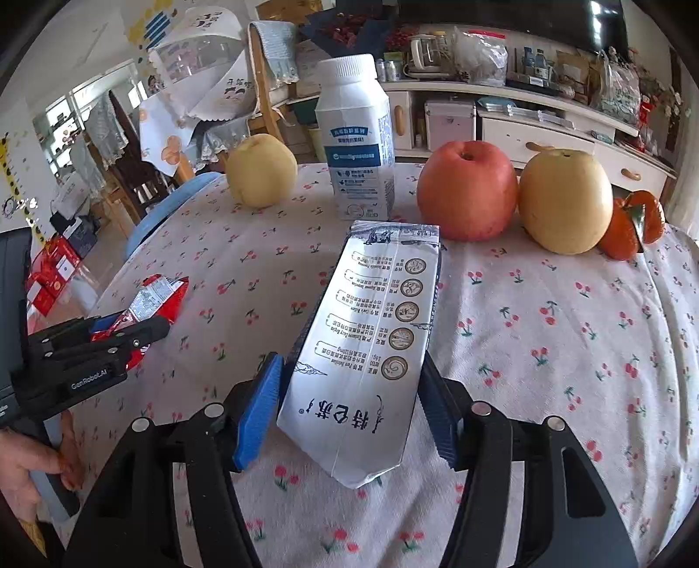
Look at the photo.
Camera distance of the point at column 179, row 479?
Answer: Estimated at 0.10 m.
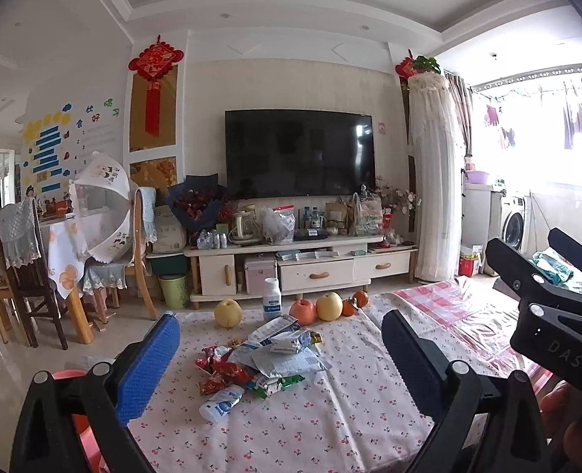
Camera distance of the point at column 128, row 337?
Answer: Estimated at 1.25 m.
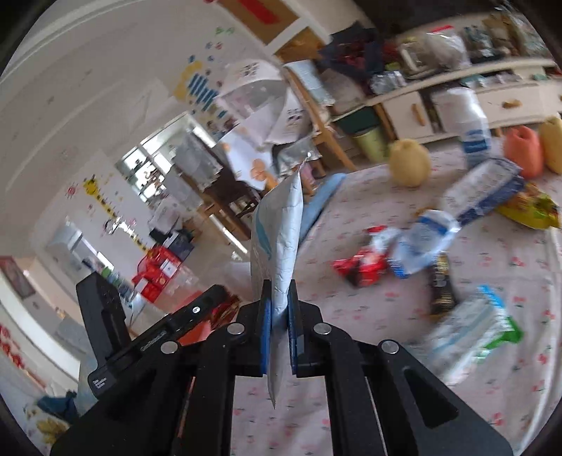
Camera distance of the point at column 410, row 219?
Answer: Estimated at 0.27 m.
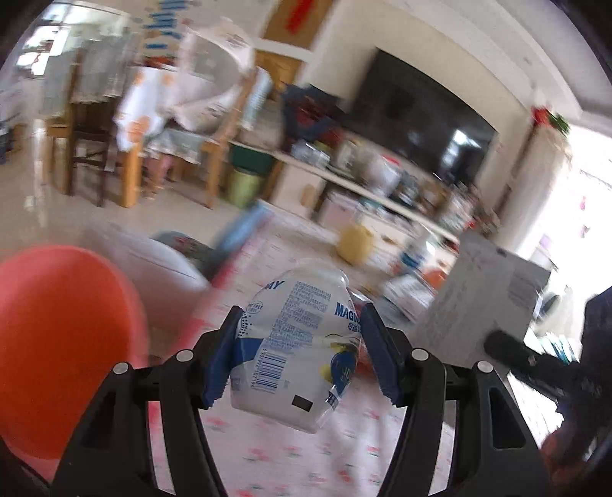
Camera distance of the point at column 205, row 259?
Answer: Estimated at 0.36 m.
